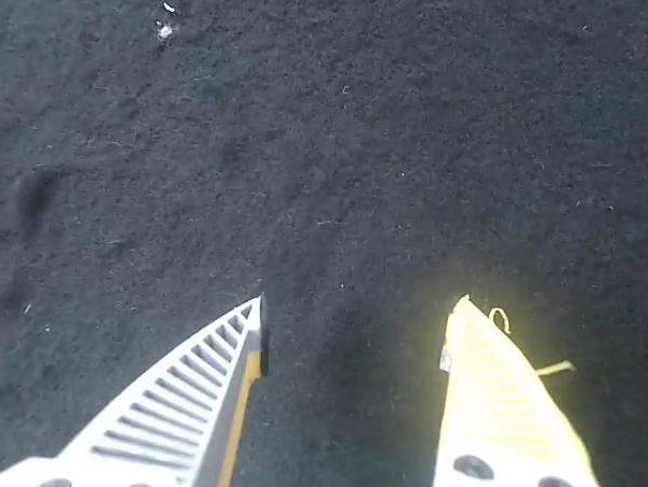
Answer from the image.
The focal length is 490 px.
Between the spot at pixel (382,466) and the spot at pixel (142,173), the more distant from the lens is the spot at pixel (142,173).
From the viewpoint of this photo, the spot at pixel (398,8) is 20.8 cm away.
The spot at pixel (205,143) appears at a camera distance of 18.7 cm.
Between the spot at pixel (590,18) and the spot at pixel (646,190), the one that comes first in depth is the spot at pixel (646,190).
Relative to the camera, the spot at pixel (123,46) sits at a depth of 20.4 cm.
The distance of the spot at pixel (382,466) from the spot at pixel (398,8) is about 17.8 cm.
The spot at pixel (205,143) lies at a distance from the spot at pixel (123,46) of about 6.1 cm.
